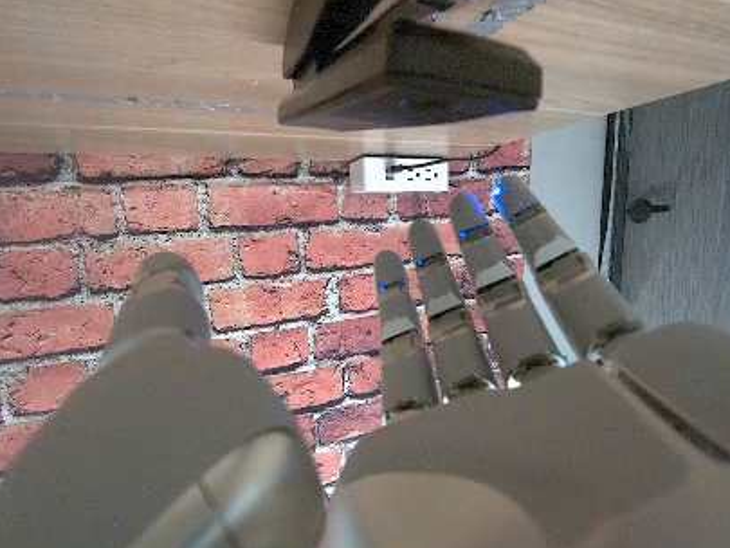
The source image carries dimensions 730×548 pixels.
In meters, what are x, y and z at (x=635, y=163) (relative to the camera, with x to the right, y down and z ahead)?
(1.087, -0.407, 1.556)

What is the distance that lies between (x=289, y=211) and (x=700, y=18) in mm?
515

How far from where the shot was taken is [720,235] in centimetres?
126.7

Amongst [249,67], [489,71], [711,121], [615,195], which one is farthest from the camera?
[615,195]

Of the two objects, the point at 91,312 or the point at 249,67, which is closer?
the point at 249,67

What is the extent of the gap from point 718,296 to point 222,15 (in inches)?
65.99

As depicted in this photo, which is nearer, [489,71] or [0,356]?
[489,71]

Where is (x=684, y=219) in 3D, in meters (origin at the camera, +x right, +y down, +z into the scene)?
(1.154, -0.182, 1.377)

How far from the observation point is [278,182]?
616 millimetres

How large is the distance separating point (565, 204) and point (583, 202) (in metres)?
0.09

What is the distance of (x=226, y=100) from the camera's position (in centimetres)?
31.2

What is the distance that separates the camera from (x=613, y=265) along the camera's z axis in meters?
1.66

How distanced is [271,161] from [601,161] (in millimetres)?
1590

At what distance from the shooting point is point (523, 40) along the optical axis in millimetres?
212

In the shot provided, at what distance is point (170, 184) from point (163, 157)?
0.108ft

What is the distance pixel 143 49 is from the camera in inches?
8.87

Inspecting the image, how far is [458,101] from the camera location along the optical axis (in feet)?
0.28

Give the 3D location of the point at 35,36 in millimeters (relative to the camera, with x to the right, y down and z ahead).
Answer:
(-157, -104, 211)

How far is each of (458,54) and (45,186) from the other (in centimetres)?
61.4

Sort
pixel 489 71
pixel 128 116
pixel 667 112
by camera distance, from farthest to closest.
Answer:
pixel 667 112 → pixel 128 116 → pixel 489 71

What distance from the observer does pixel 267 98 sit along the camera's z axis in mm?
313

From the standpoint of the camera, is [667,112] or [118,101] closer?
[118,101]

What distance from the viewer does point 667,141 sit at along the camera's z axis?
142.9cm
